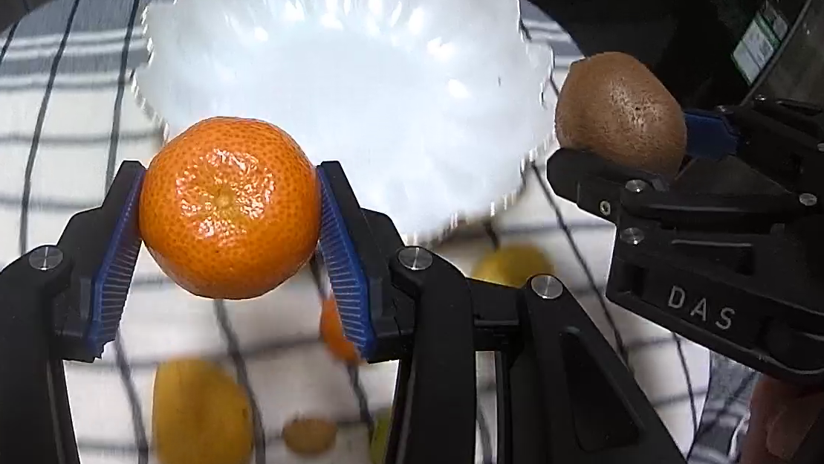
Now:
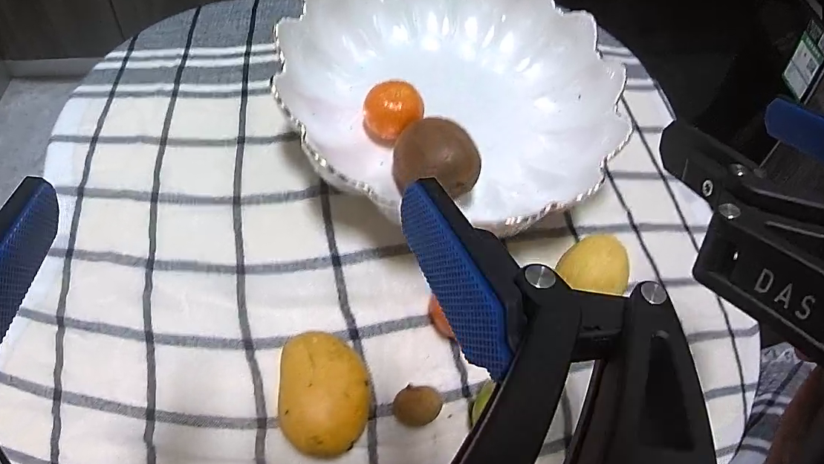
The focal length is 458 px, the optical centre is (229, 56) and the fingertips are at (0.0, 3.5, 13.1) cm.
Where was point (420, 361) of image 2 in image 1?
[312, 385]
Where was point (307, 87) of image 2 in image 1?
[179, 75]
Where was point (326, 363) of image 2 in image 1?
[199, 391]
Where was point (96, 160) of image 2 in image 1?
out of view
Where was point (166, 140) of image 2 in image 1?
[38, 139]
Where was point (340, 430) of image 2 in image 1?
[220, 462]
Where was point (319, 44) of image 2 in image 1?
[198, 26]
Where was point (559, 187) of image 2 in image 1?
[474, 186]
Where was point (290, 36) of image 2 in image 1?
[162, 20]
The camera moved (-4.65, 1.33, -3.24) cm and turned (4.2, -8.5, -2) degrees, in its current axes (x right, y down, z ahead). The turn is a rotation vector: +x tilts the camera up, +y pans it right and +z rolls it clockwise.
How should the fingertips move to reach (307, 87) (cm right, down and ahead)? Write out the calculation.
In image 1: (179, 75)
Lens distortion: small
With the camera's turn undone = (179, 75) rotated by (-4.2, 8.5, 2) degrees = (246, 108)
Disparity in x = 246 - 307 = -61 px
Pixels from centre = 246 - 229 = 17 px
Depth = (focal length × move right - pixels from centre × move ahead) / disparity = (458 × (-4.65) - 17 × (-3.24)) / (-61) = (-2129.7 - (-55.08)) / (-61) = -2074.62 / (-61) = 34.0 cm
Right of the camera = (x - centre x) × depth / focal length = (307 - 229) × 34.0 / 458 = 5.8 cm
Down from the camera = (y - centre y) × depth / focal length = (87 - 56) × 34.0 / 458 = 2.3 cm
Offset = (right, down, depth) - fingertips = (5.8, 2.3, 34.0) - (0.0, 3.5, 13.1) = (5.8, -1.2, 20.9) cm
Would the fingertips close on that exact spot? no
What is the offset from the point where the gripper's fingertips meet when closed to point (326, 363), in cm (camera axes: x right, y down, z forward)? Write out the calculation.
In image 1: (199, 391)
Lens distortion: too large to triangulate
Depth by eye ≈ 19.5 cm
Right of the camera ≈ 5.0 cm
Down from the camera ≈ 15.9 cm
Offset = (right, down, depth) - fingertips = (5.0, 15.9, 19.5) - (0.0, 3.5, 13.1) = (5.0, 12.4, 6.4) cm
Would the fingertips close on that exact spot? no
